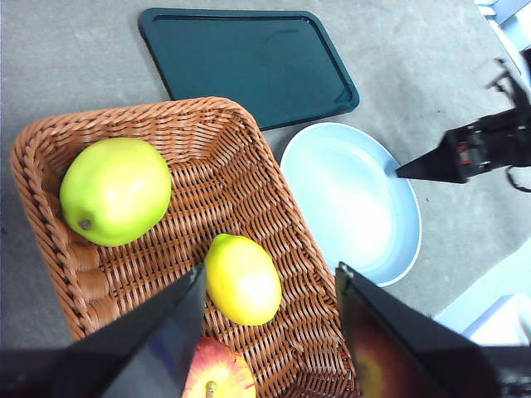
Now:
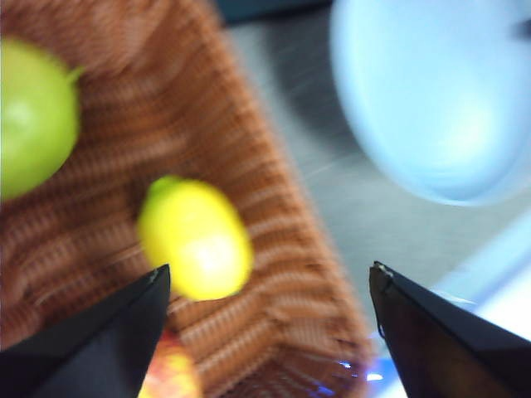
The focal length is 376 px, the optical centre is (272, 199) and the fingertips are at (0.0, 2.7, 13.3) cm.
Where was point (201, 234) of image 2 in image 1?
[253, 271]
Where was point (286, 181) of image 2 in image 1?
[304, 237]
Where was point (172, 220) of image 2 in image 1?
[231, 261]
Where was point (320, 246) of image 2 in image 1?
[328, 285]
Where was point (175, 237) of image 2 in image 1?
[233, 273]
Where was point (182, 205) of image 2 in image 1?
[239, 250]
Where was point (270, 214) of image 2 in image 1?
[294, 261]
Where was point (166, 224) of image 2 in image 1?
[228, 264]
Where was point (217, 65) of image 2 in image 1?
[264, 154]
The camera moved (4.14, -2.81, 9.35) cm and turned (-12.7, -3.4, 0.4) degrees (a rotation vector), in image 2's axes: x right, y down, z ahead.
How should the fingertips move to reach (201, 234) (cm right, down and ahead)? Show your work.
In image 1: (253, 271)
Lens distortion: small
Corrected for the turn = (253, 271) rotated by (12.7, 3.4, -0.4) degrees = (276, 187)
Parallax in x = 276 − 201 = 75 px
Pixels from centre = 276 − 272 = 4 px
Depth = (focal length × move right − pixels from centre × move ahead) / parallax = (376 × 4.14 − 4 × 9.35) / 75 = (1556.64 − 37.4) / 75 = 1519.24 / 75 = 20.3 cm
Right of the camera = (x − centre x) × depth / focal length = (201 − 272) × 20.3 / 376 = -3.8 cm
Down from the camera = (y − centre y) × depth / focal length = (234 − 199) × 20.3 / 376 = 1.9 cm
From the fingertips = (right, down, depth) − fingertips = (-3.8, 1.9, 20.3) − (0.0, 2.7, 13.3) = (-3.8, -0.8, 7.0) cm
Would closing now pinch that exact spot? no
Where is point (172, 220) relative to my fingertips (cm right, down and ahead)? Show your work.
In image 1: (231, 261)
Lens distortion: small
Corrected for the turn = (231, 261) rotated by (12.7, 3.4, -0.4) degrees = (254, 177)
Parallax in x = 254 − 172 = 82 px
Pixels from centre = 254 − 272 = -18 px
Depth = (focal length × move right − pixels from centre × move ahead) / parallax = (376 × 4.14 − (-18) × 9.35) / 82 = (1556.64 − (-168.3)) / 82 = 1724.94 / 82 = 21.0 cm
Right of the camera = (x − centre x) × depth / focal length = (172 − 272) × 21.0 / 376 = -5.6 cm
Down from the camera = (y − centre y) × depth / focal length = (220 − 199) × 21.0 / 376 = 1.2 cm
From the fingertips = (right, down, depth) − fingertips = (-5.6, 1.2, 21.0) − (0.0, 2.7, 13.3) = (-5.6, -1.5, 7.7) cm
Would closing now pinch that exact spot? no
